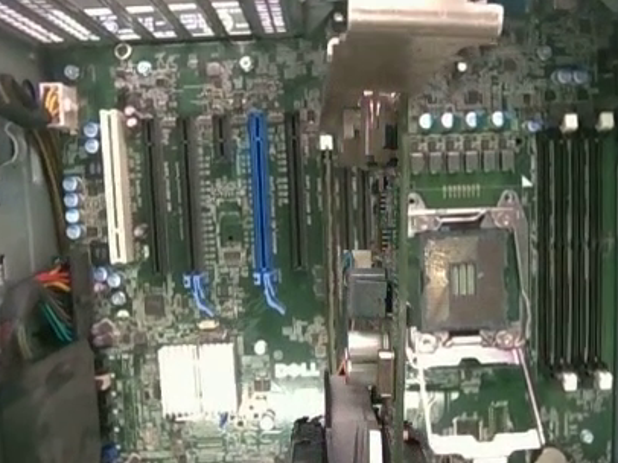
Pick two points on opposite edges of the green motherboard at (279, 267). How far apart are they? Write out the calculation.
Actual span ≈ 30.3 cm
Edges: (95, 285), (613, 237)
Span in the image = √((613 - 95)² + (285 - 237)²) = 520 px
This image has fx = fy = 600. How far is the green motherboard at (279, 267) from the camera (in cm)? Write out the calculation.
Depth = focal length · actual span / span in the image = 600 · 30.3 / 520 = 35.0 cm
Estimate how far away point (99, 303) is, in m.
0.35
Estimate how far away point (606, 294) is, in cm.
35.2
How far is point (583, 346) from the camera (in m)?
0.35
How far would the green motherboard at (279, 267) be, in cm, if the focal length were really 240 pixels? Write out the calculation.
Depth = focal length · actual span / span in the image = 240 · 30.3 / 520 = 14.0 cm
